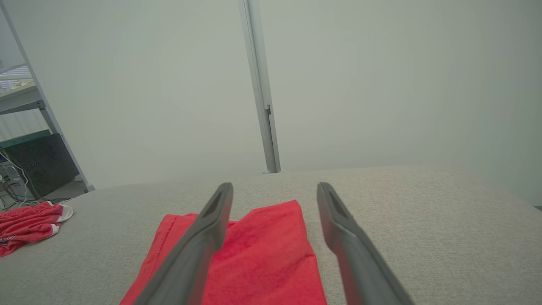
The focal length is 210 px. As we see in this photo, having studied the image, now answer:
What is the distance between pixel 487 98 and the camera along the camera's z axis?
0.623 meters

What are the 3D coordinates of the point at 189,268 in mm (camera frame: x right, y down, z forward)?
(-26, 31, 66)

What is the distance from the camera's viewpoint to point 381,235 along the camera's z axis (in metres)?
0.276

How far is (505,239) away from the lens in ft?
0.792

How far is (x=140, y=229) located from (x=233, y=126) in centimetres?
54.3

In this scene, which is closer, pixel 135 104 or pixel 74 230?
pixel 74 230

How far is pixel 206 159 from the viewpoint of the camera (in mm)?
904

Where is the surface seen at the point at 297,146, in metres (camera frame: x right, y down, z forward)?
(0.102, -0.090, 0.800)

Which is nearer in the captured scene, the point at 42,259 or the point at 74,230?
the point at 42,259

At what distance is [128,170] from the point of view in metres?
0.992

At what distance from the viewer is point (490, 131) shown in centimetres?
65.7

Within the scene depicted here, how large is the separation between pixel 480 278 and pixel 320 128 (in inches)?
24.14

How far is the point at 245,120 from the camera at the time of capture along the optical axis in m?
0.808

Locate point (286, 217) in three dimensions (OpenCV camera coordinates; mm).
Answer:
(19, 61, 265)

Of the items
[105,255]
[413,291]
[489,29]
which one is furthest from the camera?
[489,29]

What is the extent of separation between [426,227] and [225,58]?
2.458 feet

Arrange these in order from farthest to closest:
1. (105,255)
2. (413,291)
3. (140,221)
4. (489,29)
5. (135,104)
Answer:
(135,104)
(489,29)
(140,221)
(105,255)
(413,291)

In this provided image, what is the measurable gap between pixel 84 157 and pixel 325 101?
115.1 cm

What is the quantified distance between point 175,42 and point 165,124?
1.024 ft

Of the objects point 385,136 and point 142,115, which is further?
point 142,115

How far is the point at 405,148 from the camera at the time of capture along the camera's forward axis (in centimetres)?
73.4

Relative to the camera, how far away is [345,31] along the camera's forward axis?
0.626 meters

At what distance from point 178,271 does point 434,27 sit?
845 mm
